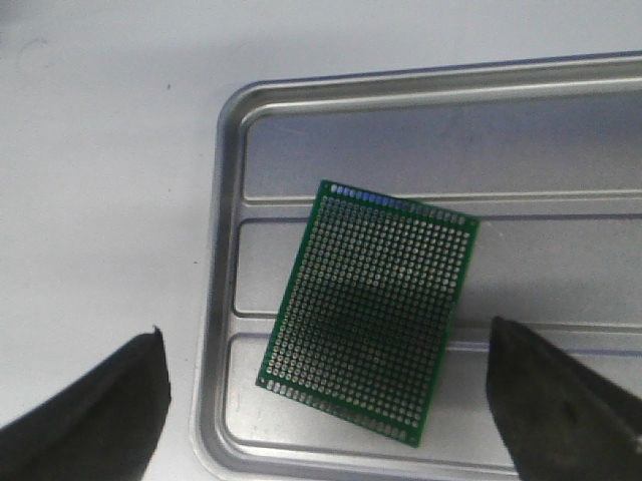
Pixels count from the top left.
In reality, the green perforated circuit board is 2.4 in wide.
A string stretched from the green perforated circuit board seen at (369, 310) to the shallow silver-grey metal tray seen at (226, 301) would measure 2.2 in.
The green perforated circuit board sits 7.0 in from the camera.
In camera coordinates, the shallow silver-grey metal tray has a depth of 7.5 in.
